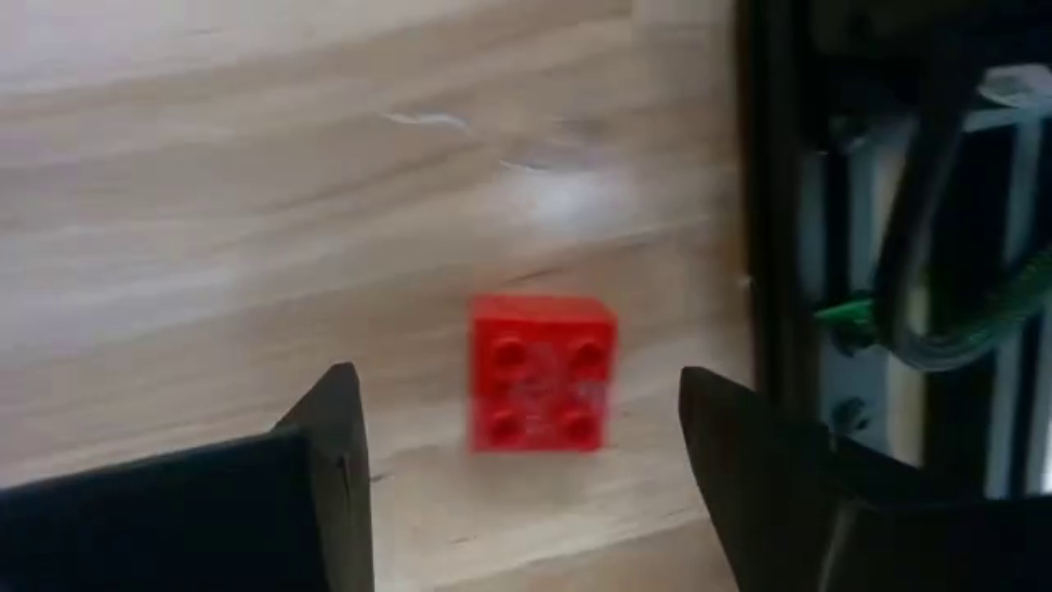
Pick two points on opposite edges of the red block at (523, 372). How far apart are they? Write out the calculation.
Real size ≈ 3.1 cm
Edge pixels: (469, 372), (612, 372)
Size in the image = 612 − 469 = 143 px
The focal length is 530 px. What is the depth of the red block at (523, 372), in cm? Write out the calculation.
Depth = focal length × real size / size in the image = 530 × 3.1 / 143 = 11.5 cm
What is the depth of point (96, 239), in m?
0.114
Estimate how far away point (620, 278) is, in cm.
13.9
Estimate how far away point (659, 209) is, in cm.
13.6
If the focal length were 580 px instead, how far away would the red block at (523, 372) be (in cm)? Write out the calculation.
Depth = focal length × real size / size in the image = 580 × 3.1 / 143 = 12.6 cm
